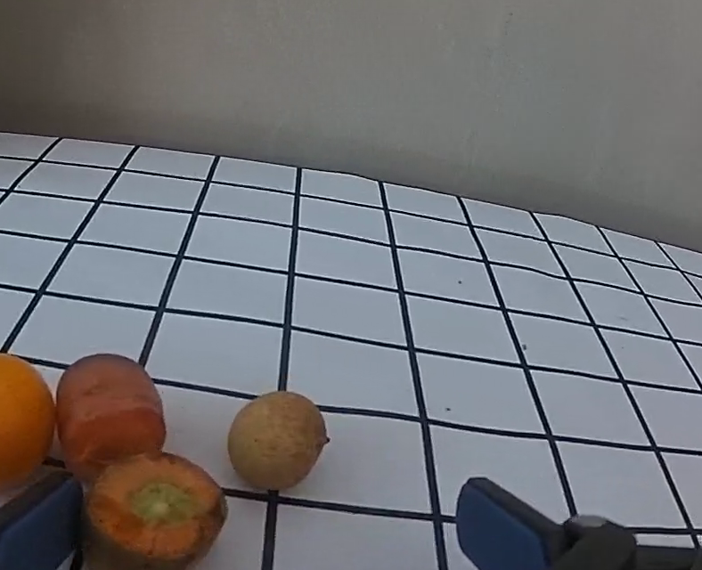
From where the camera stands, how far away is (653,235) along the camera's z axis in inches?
17.19

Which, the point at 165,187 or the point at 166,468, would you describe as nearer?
the point at 166,468

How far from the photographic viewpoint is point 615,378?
0.868 ft

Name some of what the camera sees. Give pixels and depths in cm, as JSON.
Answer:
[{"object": "small brown round fruit", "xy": [275, 439], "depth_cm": 16.8}, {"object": "carrot chunk", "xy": [110, 412], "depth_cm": 15.5}]

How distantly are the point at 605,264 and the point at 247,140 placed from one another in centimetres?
22.4

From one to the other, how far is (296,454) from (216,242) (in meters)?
0.143

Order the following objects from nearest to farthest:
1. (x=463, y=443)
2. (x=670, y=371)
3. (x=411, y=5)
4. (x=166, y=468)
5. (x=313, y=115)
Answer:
(x=166, y=468), (x=463, y=443), (x=670, y=371), (x=411, y=5), (x=313, y=115)

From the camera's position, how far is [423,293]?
288mm

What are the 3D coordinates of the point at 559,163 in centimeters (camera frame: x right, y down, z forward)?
(13.4, -7.9, 41.0)

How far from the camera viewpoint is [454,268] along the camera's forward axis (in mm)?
316

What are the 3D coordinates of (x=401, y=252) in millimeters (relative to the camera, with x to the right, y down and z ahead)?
(24, -16, 317)

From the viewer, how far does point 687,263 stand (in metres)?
0.398

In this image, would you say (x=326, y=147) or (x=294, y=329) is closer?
(x=294, y=329)

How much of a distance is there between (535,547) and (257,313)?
0.544 feet

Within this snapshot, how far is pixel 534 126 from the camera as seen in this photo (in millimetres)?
398

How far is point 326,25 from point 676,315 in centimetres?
25.2

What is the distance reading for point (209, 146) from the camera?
0.397m

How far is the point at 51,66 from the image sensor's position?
365 millimetres
